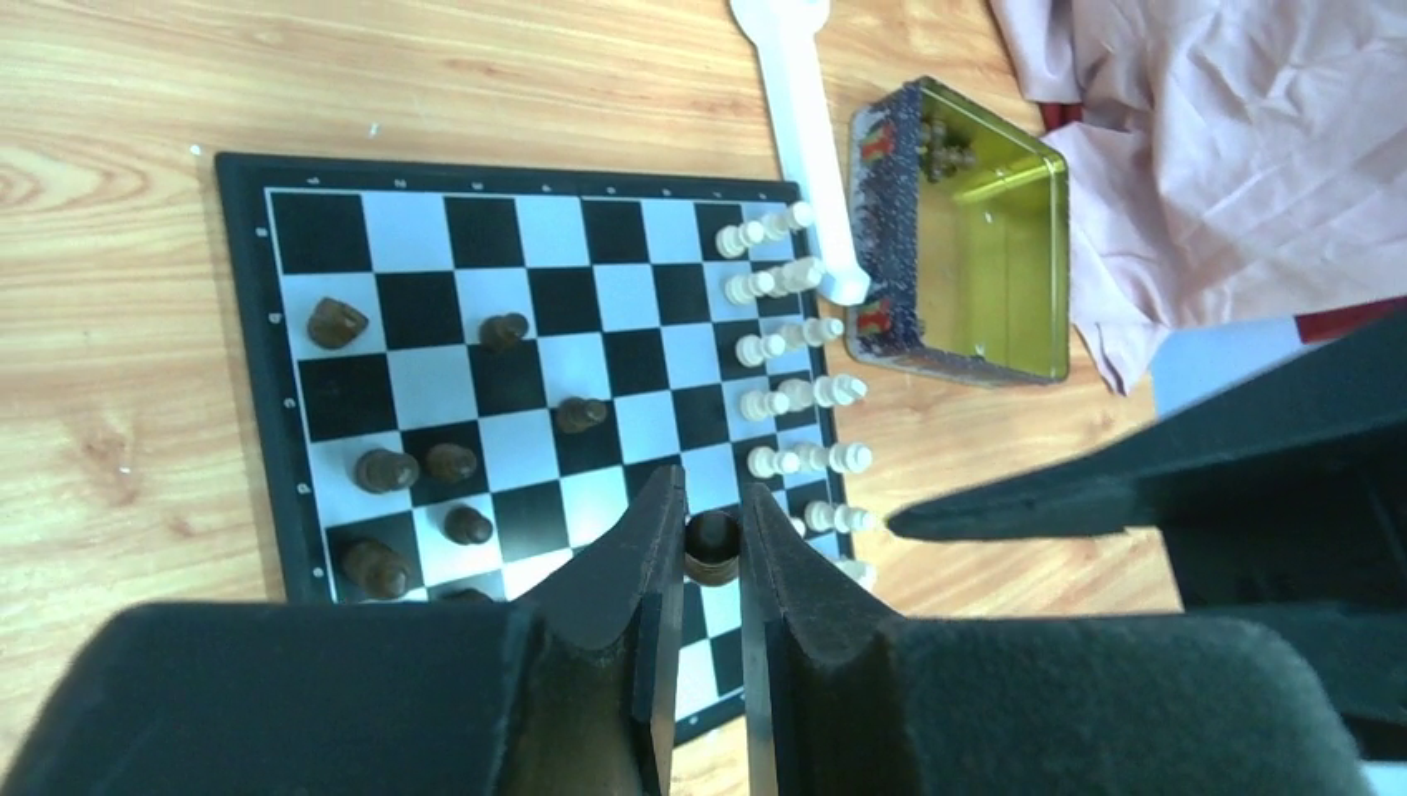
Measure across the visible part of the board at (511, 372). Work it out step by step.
Physical size: about 28.0 cm
Opposite edges: (250, 378), (823, 366)
Size in pixels = sqrt((823 - 250)^2 + (378 - 366)^2) = 573 px
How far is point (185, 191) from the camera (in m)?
0.260
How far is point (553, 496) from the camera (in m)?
0.317
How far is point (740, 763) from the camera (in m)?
0.384
